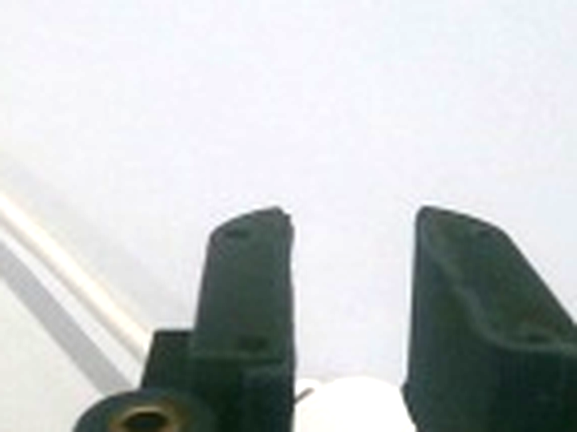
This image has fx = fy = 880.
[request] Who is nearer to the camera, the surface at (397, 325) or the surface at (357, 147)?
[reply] The surface at (397, 325)
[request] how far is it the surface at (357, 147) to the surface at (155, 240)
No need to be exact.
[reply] Roughly 8 cm
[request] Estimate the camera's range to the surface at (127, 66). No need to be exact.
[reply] Roughly 31 cm
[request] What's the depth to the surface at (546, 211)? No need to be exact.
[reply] Roughly 30 cm
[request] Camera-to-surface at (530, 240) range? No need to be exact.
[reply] Roughly 29 cm
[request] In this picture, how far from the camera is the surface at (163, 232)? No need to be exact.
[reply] Roughly 27 cm
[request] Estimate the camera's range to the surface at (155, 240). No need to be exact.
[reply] Roughly 27 cm
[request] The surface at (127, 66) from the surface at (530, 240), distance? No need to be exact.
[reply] Roughly 15 cm
